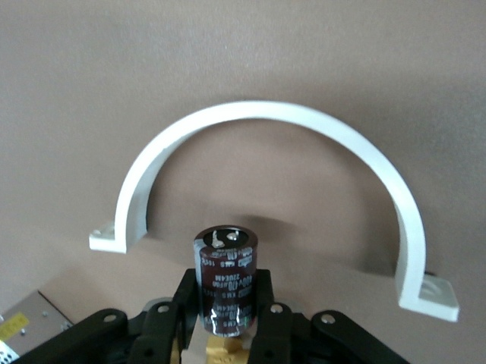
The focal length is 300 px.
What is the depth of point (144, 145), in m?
0.173
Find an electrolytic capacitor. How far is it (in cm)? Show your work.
Pixel: (225, 278)
Endpoints: (225, 225), (225, 337)
Span in pixels = 337 - 225 = 112 px
Physical span ≈ 5.3 cm
Distance from the camera = focal length * physical span / span in pixels = 300 * 5.3 / 112 = 14.2 cm
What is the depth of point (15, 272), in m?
0.232
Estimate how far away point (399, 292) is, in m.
0.144
